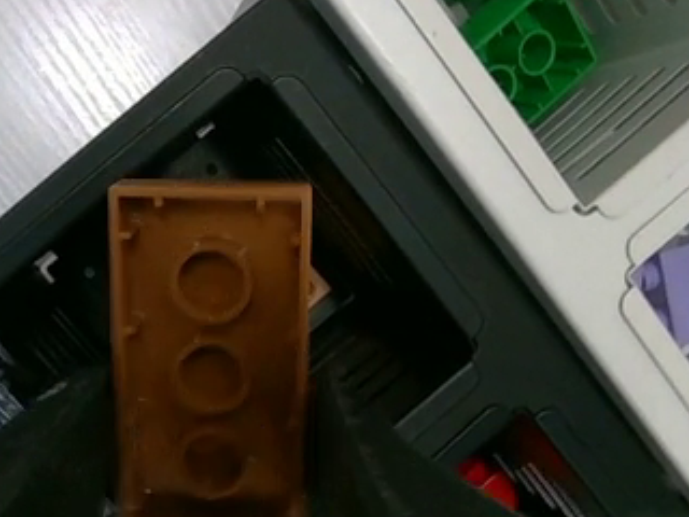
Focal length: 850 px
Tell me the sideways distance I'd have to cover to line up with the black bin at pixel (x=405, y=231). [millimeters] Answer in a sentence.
With respect to the gripper tips, the lateral displacement of the black bin at pixel (x=405, y=231) is 39 millimeters to the right.
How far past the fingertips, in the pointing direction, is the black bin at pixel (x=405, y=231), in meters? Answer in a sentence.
Measured along the approach axis, the fingertips are short of the black bin at pixel (x=405, y=231) by 0.040 meters.
